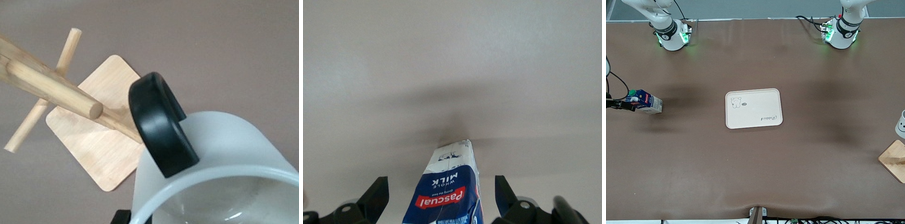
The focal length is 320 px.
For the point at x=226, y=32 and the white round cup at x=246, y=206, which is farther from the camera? point at x=226, y=32
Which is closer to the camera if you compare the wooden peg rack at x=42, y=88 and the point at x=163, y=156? point at x=163, y=156
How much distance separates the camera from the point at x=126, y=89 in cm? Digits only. 49.4
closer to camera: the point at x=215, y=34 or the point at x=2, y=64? point at x=2, y=64
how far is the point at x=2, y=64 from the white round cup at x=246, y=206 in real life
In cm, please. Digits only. 17.5
